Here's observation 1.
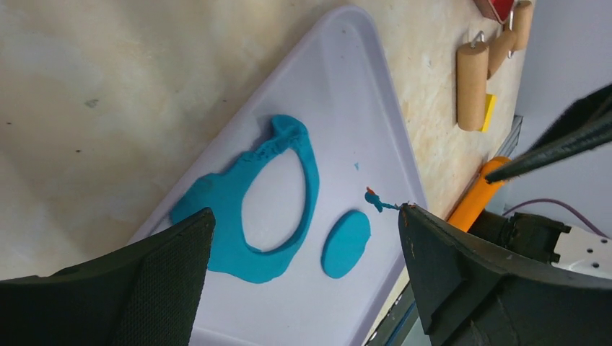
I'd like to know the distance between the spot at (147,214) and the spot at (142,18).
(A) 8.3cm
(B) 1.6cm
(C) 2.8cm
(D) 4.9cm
A
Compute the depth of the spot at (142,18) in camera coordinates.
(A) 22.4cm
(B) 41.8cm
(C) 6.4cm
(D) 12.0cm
D
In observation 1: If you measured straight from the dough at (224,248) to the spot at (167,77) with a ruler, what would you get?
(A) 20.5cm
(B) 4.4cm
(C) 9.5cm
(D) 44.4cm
C
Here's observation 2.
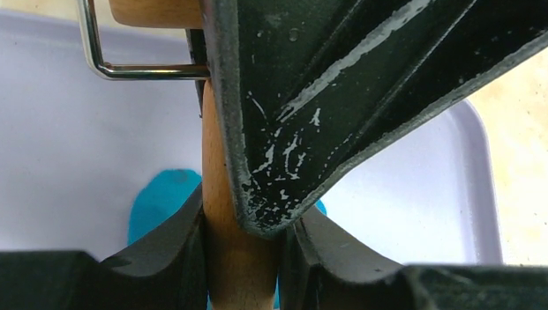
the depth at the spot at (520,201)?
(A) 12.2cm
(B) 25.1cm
B
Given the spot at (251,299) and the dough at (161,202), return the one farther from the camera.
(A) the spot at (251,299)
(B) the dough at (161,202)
B
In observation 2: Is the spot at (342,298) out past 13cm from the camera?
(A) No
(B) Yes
A
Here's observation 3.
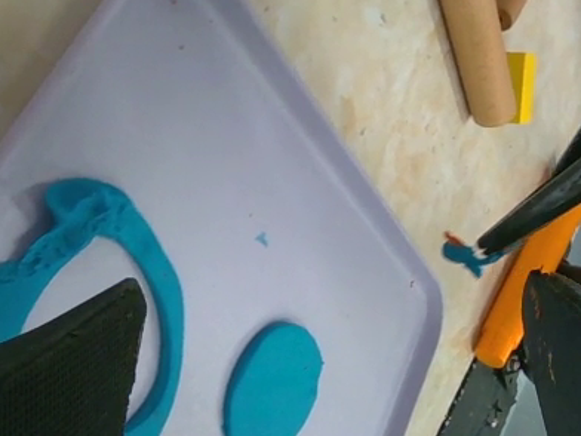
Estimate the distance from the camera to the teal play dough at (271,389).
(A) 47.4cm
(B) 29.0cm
B
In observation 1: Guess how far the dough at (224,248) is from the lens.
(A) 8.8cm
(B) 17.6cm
B
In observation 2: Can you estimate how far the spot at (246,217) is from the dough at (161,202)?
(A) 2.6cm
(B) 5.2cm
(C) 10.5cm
C
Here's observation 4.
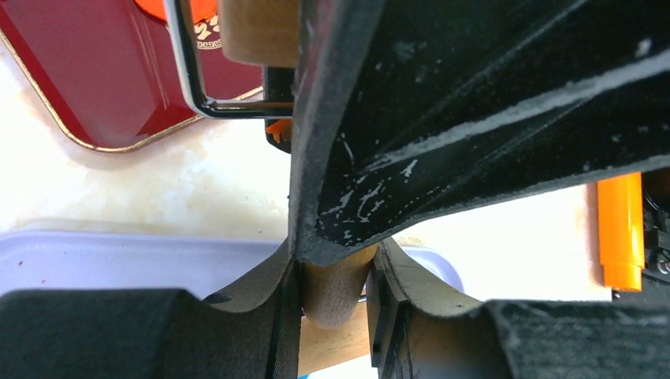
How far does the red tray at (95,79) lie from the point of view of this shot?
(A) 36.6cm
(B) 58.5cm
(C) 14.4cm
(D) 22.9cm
D
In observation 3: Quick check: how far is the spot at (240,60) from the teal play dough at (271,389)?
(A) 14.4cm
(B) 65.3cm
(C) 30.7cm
A
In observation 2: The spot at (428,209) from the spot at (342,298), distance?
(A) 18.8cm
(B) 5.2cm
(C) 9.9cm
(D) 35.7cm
A
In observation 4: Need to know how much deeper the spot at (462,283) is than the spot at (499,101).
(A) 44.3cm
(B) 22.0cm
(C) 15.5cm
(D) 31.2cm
B
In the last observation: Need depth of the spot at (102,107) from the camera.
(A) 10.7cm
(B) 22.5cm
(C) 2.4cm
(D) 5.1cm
B
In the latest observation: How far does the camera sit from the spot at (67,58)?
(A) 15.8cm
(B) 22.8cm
B
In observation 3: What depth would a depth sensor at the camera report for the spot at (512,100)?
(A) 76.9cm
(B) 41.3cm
B
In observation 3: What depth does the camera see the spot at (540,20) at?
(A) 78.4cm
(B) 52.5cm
B
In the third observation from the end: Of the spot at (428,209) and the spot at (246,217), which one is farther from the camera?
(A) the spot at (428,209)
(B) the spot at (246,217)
A
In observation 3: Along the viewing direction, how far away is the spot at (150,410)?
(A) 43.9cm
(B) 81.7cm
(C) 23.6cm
C
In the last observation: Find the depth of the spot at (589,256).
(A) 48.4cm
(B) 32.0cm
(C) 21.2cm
B
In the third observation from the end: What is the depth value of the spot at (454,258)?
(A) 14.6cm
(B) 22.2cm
B
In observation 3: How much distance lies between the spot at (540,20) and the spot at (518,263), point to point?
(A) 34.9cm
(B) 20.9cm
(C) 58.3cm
B
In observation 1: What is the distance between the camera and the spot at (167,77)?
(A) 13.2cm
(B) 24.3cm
A
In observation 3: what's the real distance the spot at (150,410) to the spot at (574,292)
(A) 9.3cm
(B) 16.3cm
B
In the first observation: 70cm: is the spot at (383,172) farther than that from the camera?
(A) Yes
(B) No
B
